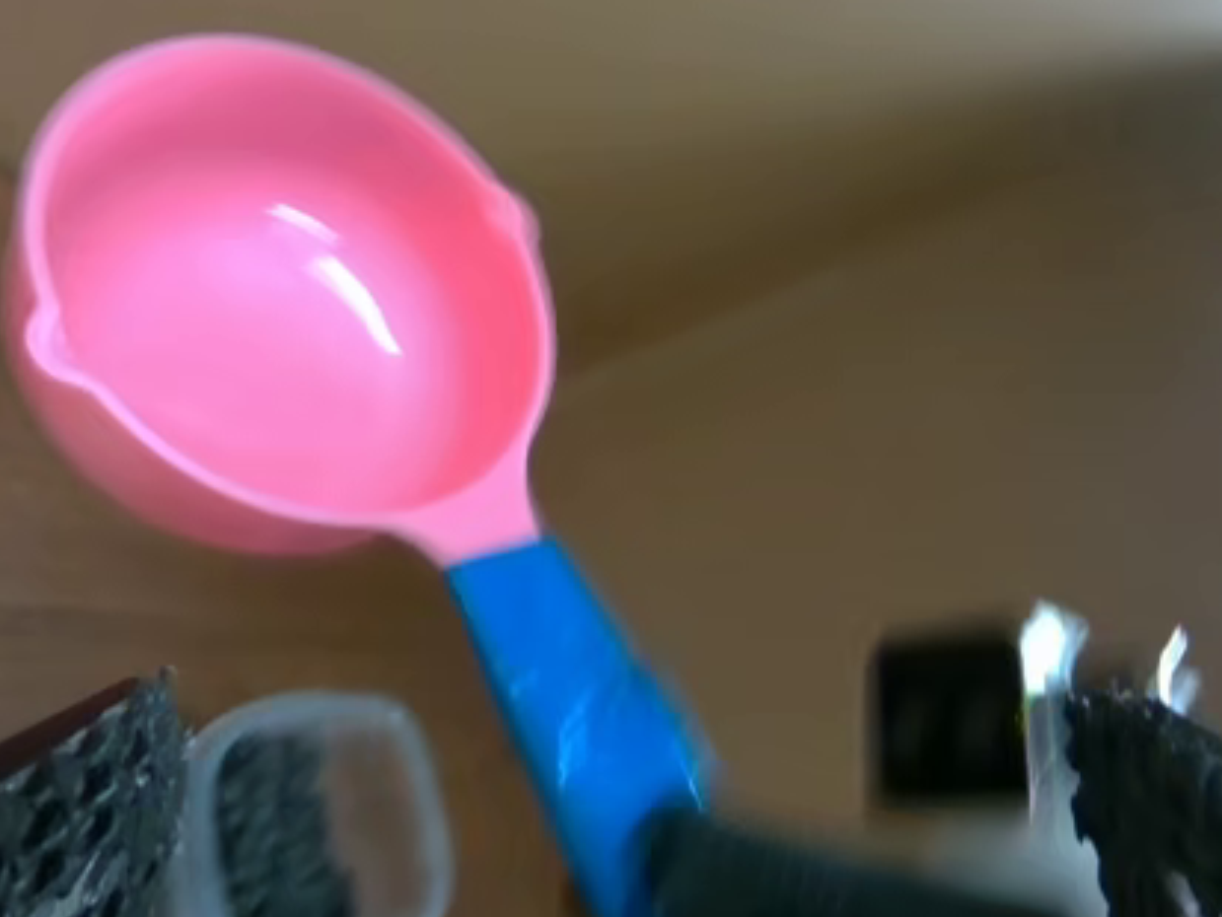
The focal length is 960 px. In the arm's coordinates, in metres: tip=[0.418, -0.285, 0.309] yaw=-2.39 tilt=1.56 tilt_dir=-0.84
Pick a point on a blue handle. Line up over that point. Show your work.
Blue handle: pixel (596, 720)
Going straight down, the gripper lands: left of the picture
Error right in the picture ≈ 0.021 m
Error up in the picture ≈ 0.028 m
Picture right, in the arm's axes = (cos(yaw), sin(yaw)) = (cos(-2.39), sin(-2.39)) = (-0.731, -0.683)
Picture up, in the arm's axes = (-sin(yaw), cos(yaw)) = (0.683, -0.731)
Move = error right × picture right + error up × picture up = 0.021 × (-0.731, -0.683) + 0.028 × (0.683, -0.731) = (0.004, -0.035) m
Target = tip + move = (0.418, -0.285) + (0.004, -0.035) = (0.422, -0.320) m
Distance to move = √(0.004² + (-0.035)²) = 0.035 m
Lined up to begin with (within 0.02 m)? 0.035 ≥ 0.02, so no
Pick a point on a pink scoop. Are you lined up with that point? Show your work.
Pink scoop: pixel (273, 232)
Going straight down, the gripper lands: left of the picture
Error right in the picture ≈ -0.051 m (measured parallel to the ground, though from here the point appears right of the landing spot)
Error up in the picture ≈ 0.083 m
Picture right, in the arm's axes = (cos(yaw), sin(yaw)) = (cos(-2.39), sin(-2.39)) = (-0.731, -0.683)
Picture up, in the arm's axes = (-sin(yaw), cos(yaw)) = (0.683, -0.731)
Move = error right × picture right + error up × picture up = -0.051 × (-0.731, -0.683) + 0.083 × (0.683, -0.731) = (0.094, -0.026) m
Target = tip + move = (0.418, -0.285) + (0.094, -0.026) = (0.512, -0.311) m
Distance to move = √(0.094² + (-0.026)²) = 0.098 m
Lined up (within 0.02 m)? 0.098 ≥ 0.02, so no
